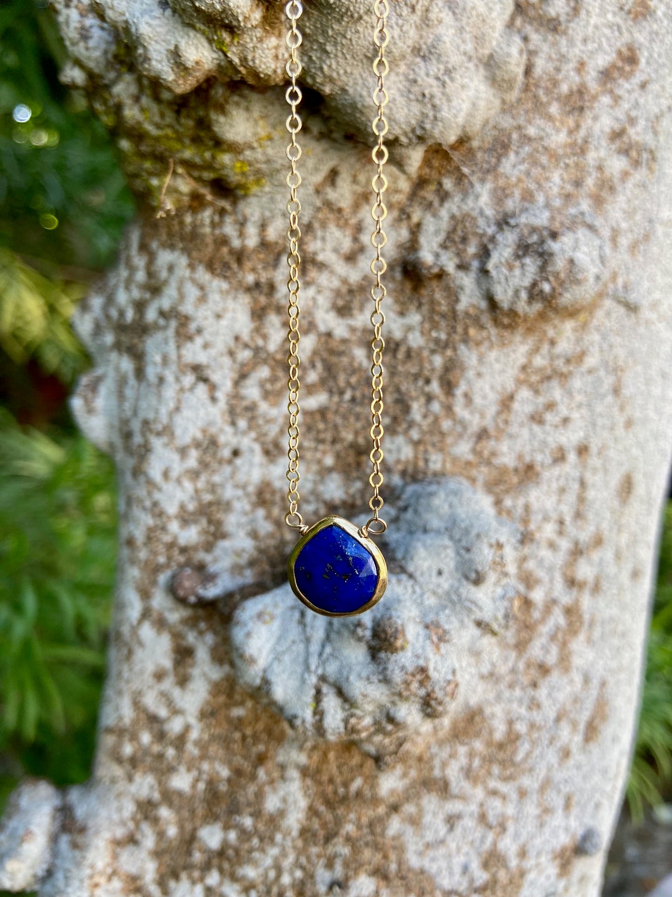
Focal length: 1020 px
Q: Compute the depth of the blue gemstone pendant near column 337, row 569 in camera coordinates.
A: Approximately 12.1 cm
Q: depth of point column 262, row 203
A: Approximately 13.3 cm
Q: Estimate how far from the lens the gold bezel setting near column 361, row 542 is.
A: Approximately 12.3 cm
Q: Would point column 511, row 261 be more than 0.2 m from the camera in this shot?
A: Nope
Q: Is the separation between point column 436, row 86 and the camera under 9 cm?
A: Nope
